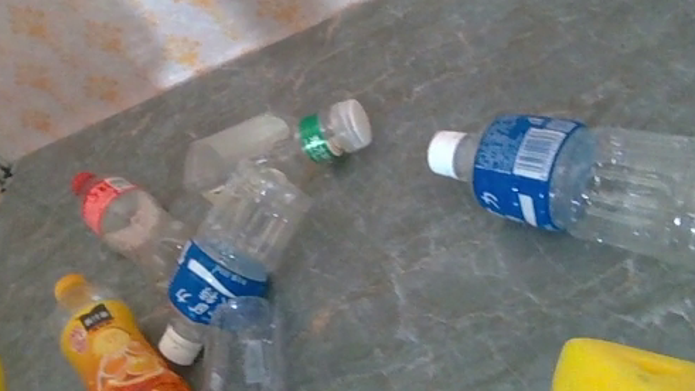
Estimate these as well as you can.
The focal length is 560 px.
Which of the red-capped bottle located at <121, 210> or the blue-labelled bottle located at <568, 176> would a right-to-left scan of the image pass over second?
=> the red-capped bottle
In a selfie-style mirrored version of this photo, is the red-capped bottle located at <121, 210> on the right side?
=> yes
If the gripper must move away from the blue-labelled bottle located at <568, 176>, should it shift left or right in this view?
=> left
